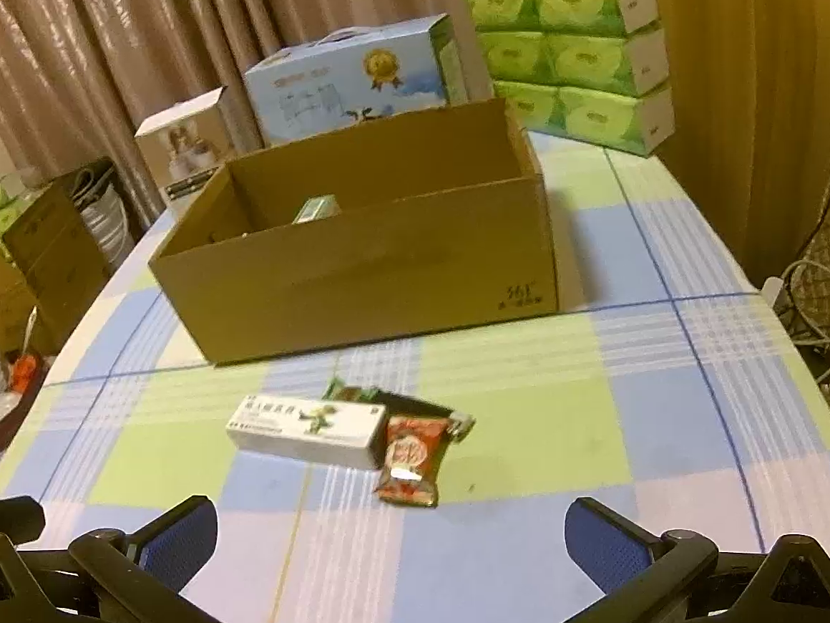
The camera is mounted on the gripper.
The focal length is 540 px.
the red snack packet at (418, 441) est. width: 3.6 cm
the red snack packet at (418, 441) distance from viewpoint: 35.8 cm
distance from the red snack packet at (418, 441) to the cardboard box at (438, 238): 15.0 cm
